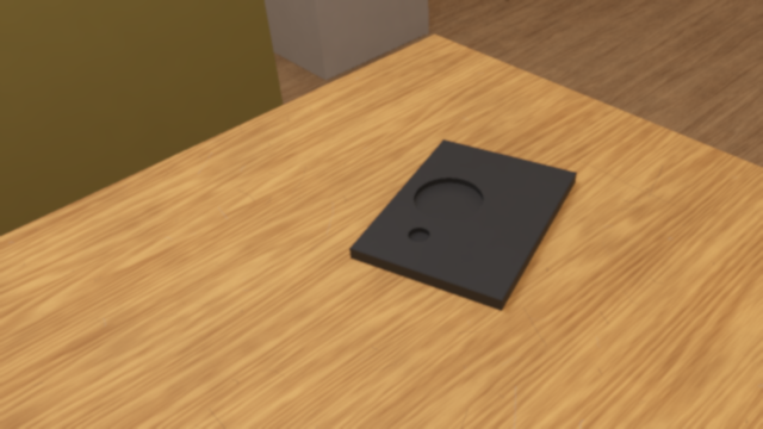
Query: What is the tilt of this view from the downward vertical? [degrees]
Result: 51
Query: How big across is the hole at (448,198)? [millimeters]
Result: 43
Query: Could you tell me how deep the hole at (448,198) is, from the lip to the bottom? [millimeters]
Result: 4
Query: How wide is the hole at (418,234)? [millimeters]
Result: 13
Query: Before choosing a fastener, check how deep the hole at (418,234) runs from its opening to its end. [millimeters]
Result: 4
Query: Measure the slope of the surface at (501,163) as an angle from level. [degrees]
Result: 0
